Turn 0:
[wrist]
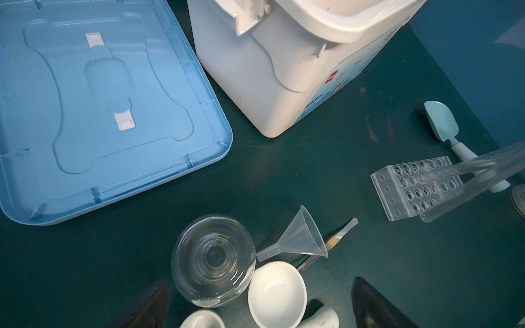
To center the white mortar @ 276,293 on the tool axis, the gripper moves 0.02 meters to the right and 0.11 meters down.
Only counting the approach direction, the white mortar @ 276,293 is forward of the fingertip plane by 0.07 meters.
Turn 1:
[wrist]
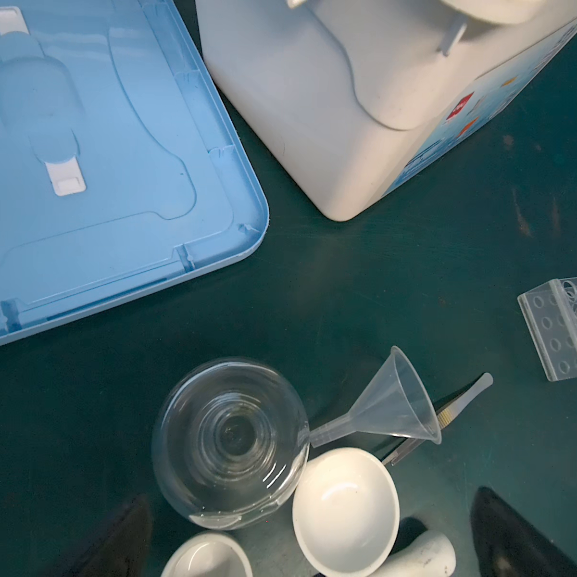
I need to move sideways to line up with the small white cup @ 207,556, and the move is 0.05 meters to the left.
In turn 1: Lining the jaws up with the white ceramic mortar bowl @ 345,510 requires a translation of 0.02 meters to the right and 0.10 meters down.
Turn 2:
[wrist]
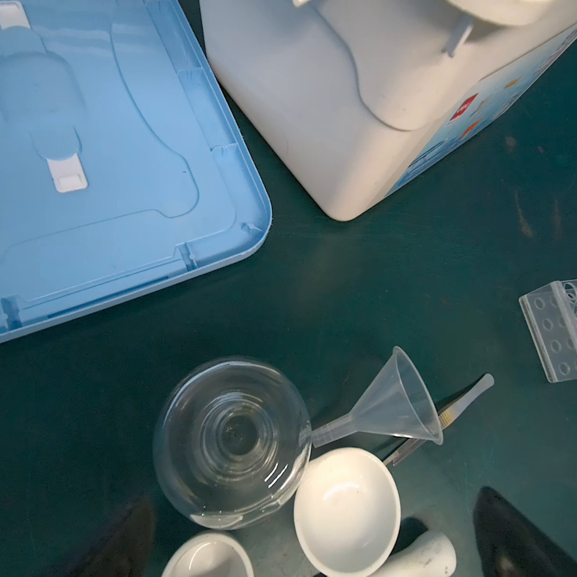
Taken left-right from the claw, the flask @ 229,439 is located 0.04 meters to the left.
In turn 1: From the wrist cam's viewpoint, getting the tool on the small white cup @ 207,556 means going down.
